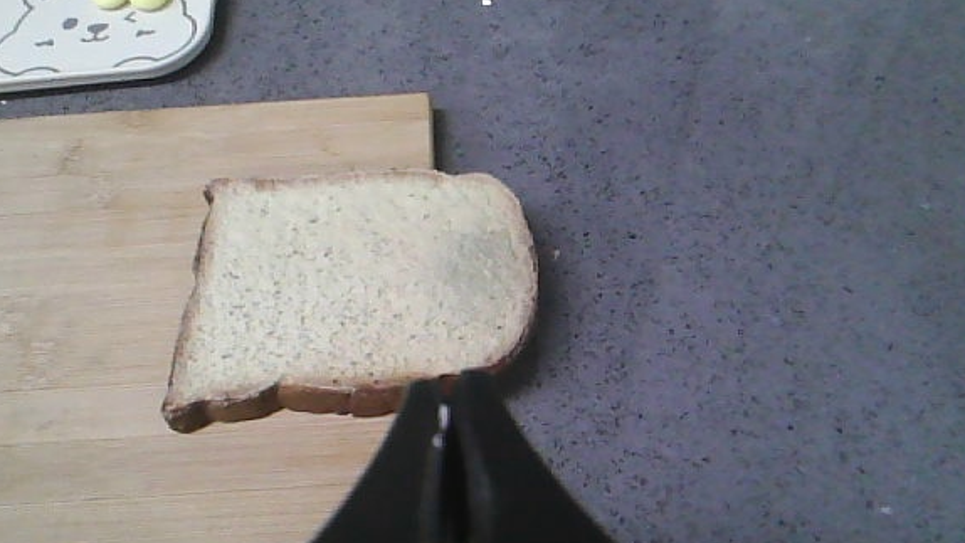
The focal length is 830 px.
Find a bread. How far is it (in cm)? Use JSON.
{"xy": [352, 286], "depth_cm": 32.7}
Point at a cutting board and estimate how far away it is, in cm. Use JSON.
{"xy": [64, 510], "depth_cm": 29.6}
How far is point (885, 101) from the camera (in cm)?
41.2
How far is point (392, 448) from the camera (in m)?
0.092
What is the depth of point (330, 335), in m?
0.315
